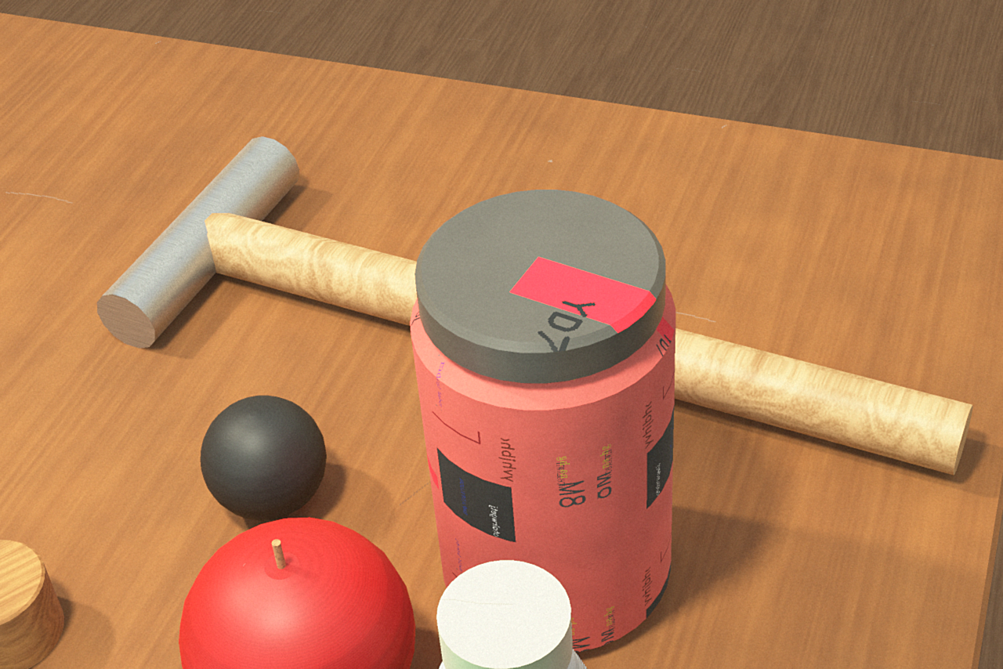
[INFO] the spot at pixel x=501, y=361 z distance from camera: 0.410 m
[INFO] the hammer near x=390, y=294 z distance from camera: 0.599 m
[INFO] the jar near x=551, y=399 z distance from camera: 0.416 m
